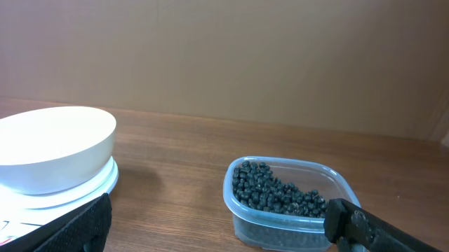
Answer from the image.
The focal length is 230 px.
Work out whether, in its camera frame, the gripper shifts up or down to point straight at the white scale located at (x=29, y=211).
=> down
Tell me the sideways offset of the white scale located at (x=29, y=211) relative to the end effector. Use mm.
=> 241 left
